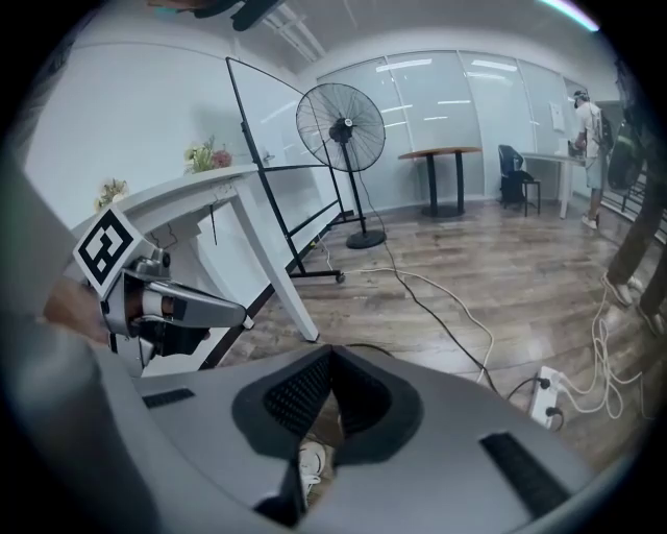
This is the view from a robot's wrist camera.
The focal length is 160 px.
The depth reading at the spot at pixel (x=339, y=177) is 240 cm.
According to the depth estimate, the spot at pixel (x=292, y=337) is 80 cm from the camera.
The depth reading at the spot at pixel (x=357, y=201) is 139 cm.
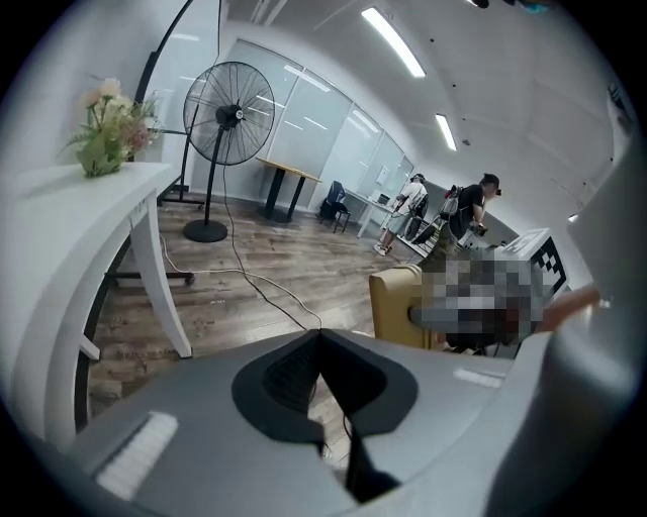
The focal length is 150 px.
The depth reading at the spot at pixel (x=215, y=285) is 88 cm.
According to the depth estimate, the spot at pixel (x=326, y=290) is 131 cm from the camera.
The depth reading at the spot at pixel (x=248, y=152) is 105 cm.
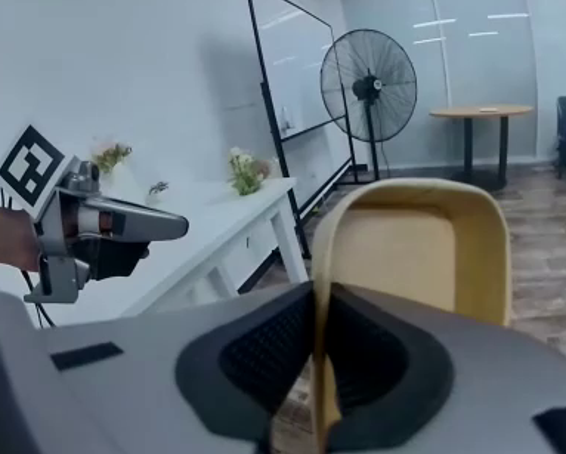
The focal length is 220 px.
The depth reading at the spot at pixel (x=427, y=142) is 222 cm.
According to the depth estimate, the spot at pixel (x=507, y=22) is 96 cm from the camera.
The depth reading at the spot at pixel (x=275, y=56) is 100 cm.
